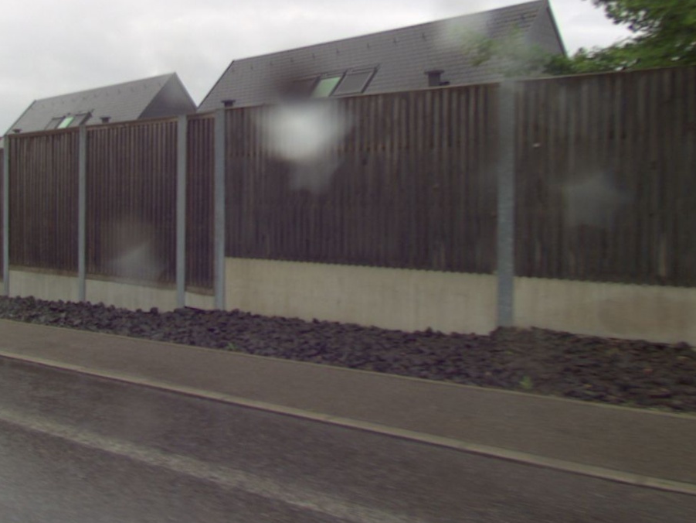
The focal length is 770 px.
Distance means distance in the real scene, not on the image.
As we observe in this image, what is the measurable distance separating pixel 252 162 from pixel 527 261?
369 centimetres

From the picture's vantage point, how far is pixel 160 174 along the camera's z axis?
11.0 meters

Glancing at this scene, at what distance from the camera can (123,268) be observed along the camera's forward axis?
11725 millimetres

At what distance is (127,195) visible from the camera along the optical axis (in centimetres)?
1166

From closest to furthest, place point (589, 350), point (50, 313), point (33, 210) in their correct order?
point (589, 350), point (50, 313), point (33, 210)

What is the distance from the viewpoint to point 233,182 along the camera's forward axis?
1022cm

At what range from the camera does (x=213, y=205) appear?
1042 cm

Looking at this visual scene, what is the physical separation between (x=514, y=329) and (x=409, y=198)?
1796 mm

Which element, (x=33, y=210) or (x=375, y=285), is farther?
(x=33, y=210)

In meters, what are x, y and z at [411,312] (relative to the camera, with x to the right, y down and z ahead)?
(0.68, 0.55, 9.07)

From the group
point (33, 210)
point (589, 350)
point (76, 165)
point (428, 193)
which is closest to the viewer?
point (589, 350)

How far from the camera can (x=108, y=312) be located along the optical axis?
10.9 meters

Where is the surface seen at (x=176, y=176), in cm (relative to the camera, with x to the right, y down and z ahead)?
(-248, -120, 1090)

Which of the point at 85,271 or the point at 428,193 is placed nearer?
the point at 428,193

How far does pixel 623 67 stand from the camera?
778 centimetres

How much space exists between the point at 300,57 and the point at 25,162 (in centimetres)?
2153

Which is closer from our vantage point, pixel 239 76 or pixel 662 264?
pixel 662 264

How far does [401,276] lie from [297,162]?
192cm

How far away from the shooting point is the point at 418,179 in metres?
8.89

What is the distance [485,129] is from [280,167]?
2644 mm

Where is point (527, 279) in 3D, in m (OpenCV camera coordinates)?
(1.78, 0.17, 8.36)

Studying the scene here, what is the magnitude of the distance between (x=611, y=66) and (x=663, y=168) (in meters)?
1.05

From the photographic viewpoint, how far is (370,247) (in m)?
9.25
